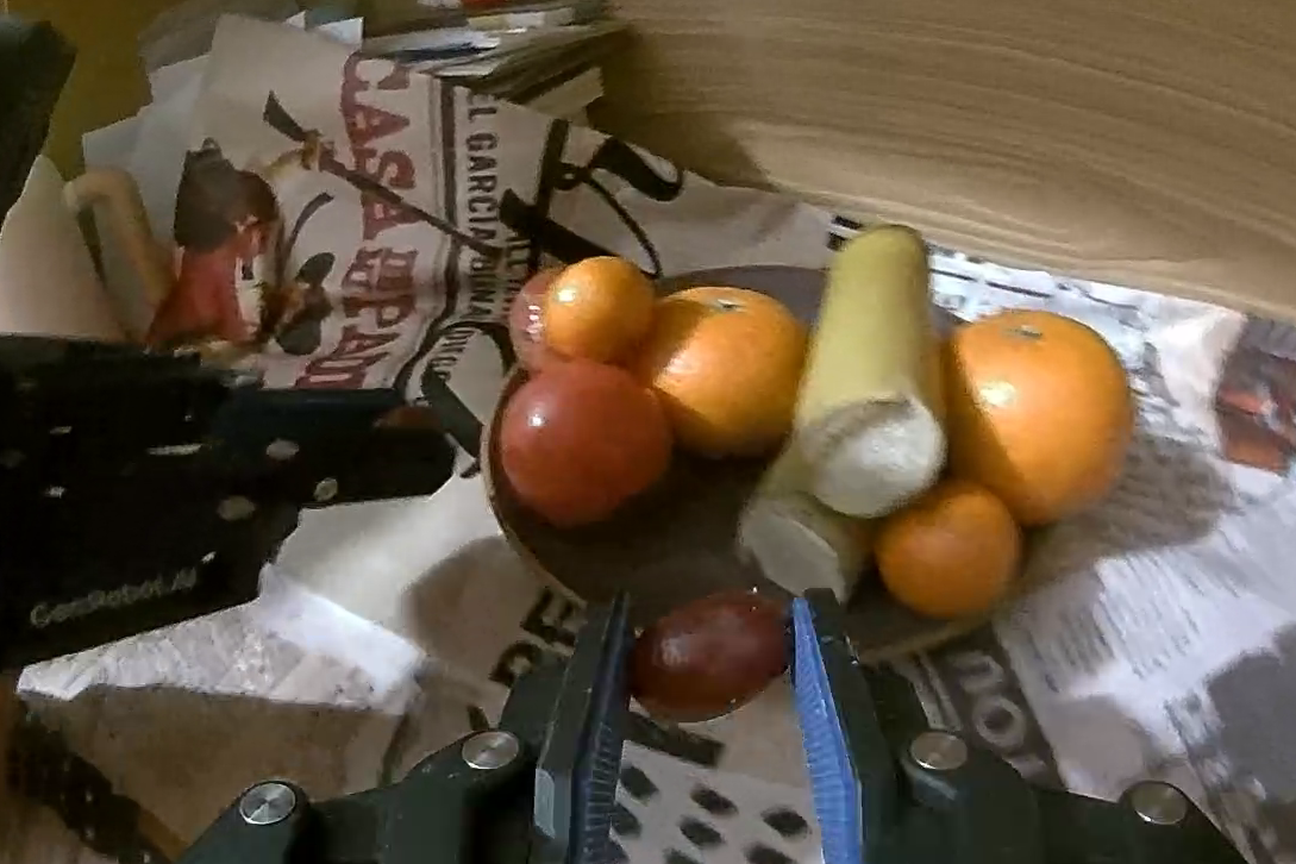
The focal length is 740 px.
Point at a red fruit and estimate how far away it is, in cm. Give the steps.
Position in the image: (583, 437)
Edge pixels: (509, 487), (649, 391)
Size in the image = √((649 - 509)² + (487 - 391)²) = 170 px
Physical size ≈ 4.8 cm
Distance from the camera = focal length · physical size / size in the image = 740 · 4.8 / 170 = 20.9 cm
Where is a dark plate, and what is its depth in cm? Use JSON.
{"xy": [669, 550], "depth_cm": 21.4}
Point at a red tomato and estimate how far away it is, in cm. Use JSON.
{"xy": [524, 351], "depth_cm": 24.6}
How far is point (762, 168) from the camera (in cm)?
35.6
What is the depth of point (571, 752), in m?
0.075
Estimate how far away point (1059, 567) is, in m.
0.209
